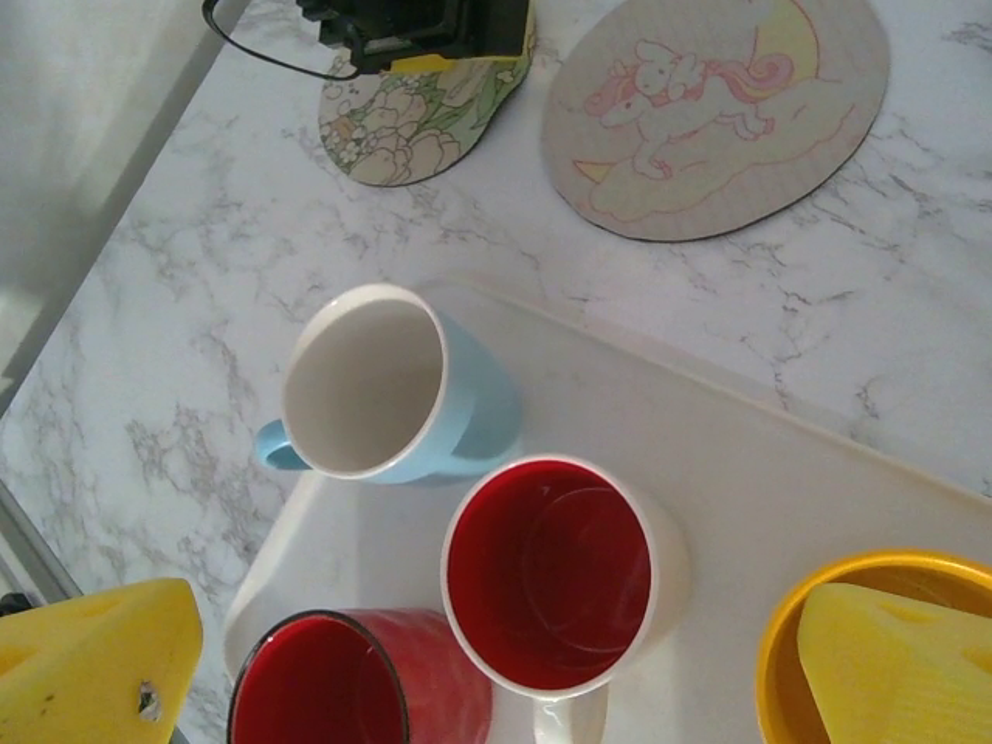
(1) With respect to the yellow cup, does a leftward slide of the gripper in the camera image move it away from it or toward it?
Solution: away from it
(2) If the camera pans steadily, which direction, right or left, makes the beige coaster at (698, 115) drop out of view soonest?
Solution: left
